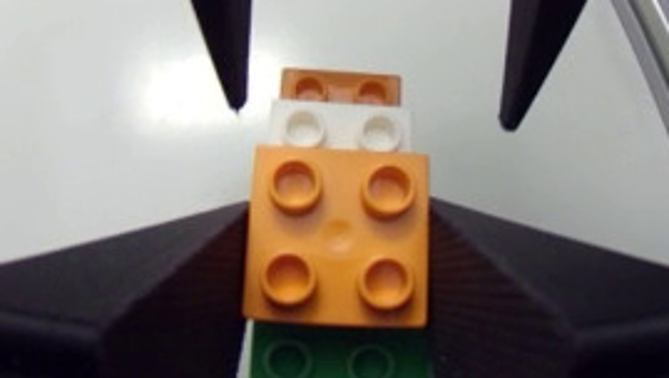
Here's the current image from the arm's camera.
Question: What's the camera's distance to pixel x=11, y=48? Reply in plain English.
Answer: The camera is 12 in from pixel x=11, y=48.

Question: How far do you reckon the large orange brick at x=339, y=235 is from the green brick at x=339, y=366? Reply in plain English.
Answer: 1 in

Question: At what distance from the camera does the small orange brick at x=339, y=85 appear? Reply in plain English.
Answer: 6 in.

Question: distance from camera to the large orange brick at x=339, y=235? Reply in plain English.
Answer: 4 in, roughly.

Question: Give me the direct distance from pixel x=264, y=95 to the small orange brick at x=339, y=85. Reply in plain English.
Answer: About 6 in.

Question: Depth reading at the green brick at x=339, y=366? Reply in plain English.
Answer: About 4 in.

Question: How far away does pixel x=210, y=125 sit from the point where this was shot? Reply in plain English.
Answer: Somewhere near 11 in.

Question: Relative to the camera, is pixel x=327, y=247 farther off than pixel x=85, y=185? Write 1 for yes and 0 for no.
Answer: 0

